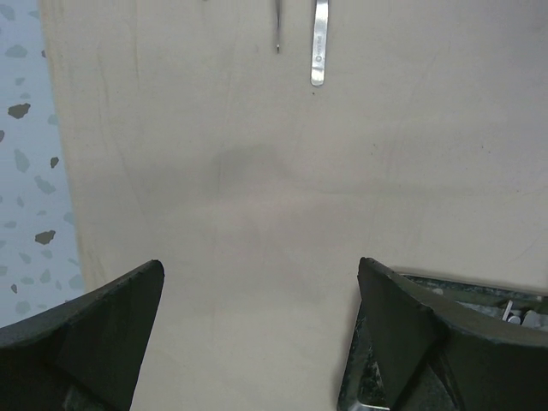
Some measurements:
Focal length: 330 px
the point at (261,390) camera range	32.0 centimeters
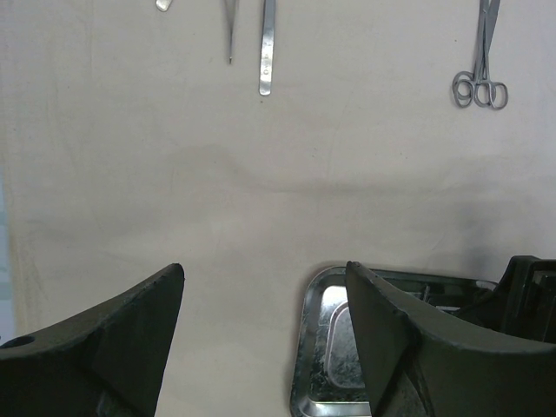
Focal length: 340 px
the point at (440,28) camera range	33.9 centimeters
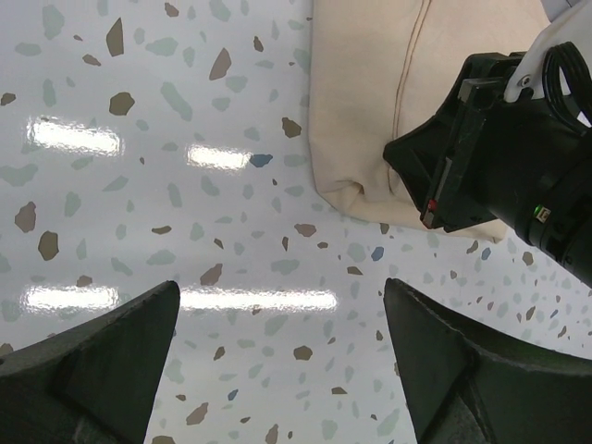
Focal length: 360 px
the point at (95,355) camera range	8.5 centimeters
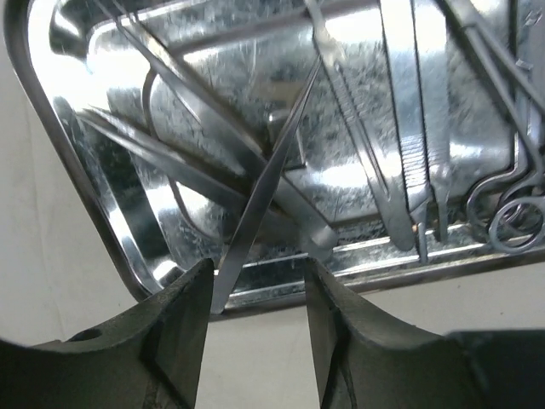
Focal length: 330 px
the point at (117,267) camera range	16.7 centimeters
